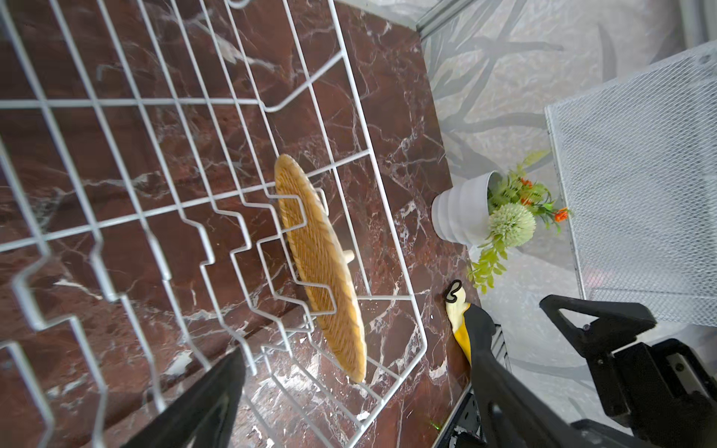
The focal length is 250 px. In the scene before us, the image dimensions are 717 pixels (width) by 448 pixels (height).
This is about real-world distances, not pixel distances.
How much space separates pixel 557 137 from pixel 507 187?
12.0cm

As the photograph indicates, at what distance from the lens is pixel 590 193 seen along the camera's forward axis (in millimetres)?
481

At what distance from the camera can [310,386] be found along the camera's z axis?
0.972 feet

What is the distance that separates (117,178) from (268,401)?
0.239m

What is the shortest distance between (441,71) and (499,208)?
1.251 feet

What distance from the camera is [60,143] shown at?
0.184m

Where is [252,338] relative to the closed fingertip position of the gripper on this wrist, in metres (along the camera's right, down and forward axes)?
(-0.108, 0.061, 0.163)

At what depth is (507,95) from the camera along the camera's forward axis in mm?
540

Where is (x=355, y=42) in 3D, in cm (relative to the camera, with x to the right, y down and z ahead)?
(-0.3, -27.9, 41.5)

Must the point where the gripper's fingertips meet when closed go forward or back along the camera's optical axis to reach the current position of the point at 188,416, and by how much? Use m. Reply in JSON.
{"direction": "back", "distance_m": 0.028}

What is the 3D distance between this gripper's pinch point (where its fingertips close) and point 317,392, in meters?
0.254

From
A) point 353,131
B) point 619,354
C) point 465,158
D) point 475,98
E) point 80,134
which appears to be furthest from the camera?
point 465,158

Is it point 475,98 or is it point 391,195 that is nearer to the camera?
point 391,195

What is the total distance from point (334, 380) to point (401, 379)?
0.394 feet

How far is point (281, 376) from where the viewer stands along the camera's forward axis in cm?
27.4

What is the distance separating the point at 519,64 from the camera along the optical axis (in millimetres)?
511

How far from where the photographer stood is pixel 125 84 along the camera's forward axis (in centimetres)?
21.2

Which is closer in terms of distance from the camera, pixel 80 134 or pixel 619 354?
pixel 80 134

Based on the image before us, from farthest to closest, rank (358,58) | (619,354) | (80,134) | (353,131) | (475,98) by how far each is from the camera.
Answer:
(475,98)
(358,58)
(353,131)
(619,354)
(80,134)

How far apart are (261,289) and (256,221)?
0.226 feet

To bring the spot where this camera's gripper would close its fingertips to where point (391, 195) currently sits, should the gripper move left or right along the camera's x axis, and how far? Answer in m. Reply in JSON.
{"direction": "right", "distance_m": 0.058}

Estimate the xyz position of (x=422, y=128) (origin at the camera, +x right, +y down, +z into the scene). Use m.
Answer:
(0.137, -0.185, 0.528)

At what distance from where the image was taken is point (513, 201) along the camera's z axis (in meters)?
0.417

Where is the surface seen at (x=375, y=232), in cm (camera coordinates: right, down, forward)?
(2.8, 1.3, 39.8)

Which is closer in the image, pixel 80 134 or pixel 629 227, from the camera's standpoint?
pixel 80 134

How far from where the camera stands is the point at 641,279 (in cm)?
45.3

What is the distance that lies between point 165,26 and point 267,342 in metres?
0.306
